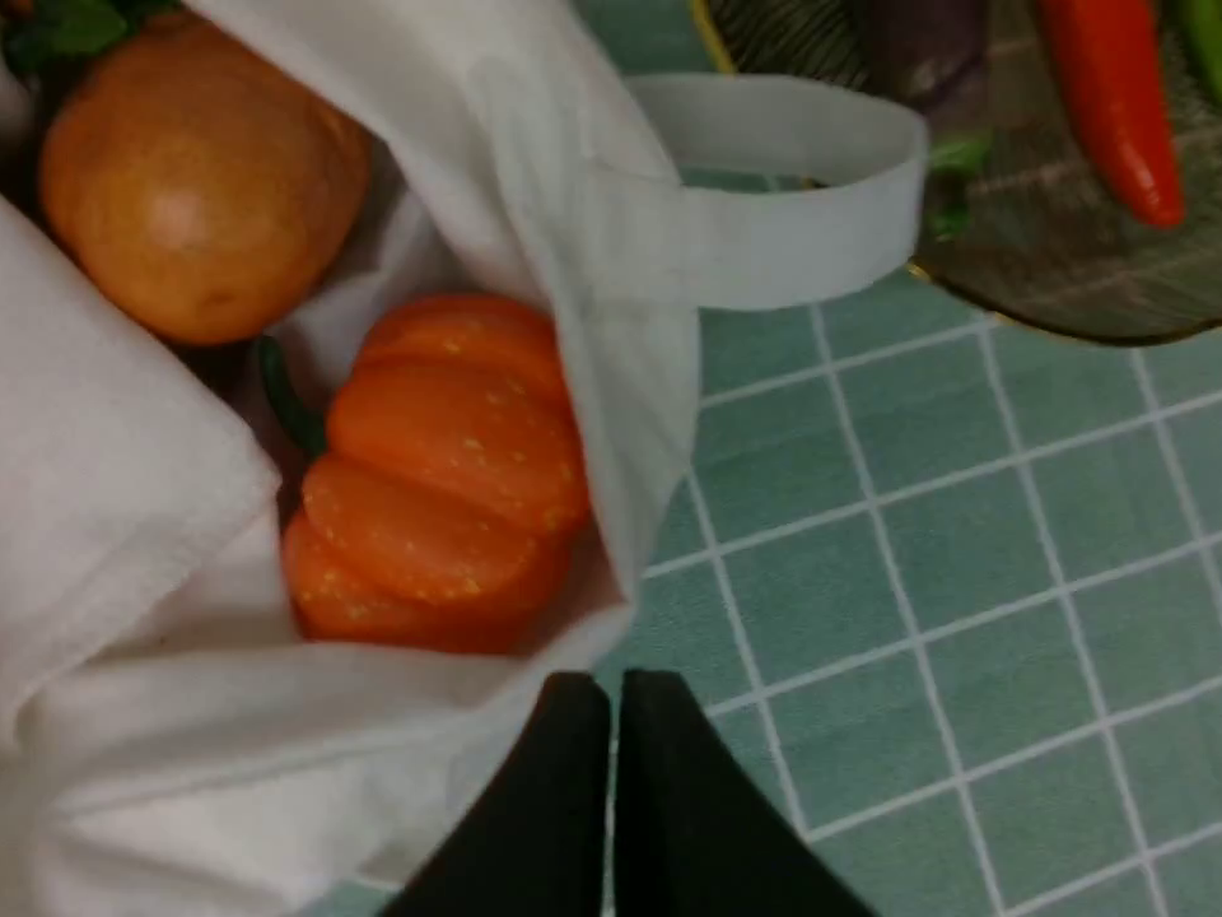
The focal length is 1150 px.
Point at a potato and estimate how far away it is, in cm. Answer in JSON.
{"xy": [199, 178], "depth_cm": 20.8}
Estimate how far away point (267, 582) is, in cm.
21.5
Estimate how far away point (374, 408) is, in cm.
21.7
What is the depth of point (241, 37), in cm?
21.3
